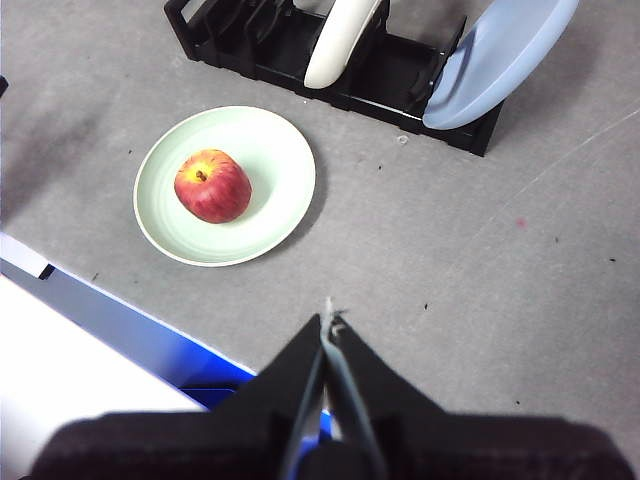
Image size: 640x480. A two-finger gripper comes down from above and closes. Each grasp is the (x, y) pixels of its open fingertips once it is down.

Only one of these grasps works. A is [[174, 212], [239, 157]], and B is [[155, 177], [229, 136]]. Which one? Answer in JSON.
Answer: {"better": "A", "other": "misses"}

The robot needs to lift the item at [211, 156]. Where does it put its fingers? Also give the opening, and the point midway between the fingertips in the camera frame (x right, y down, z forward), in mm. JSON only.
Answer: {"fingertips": [[176, 212], [251, 167]], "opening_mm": 90, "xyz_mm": [-118, -51, 468]}

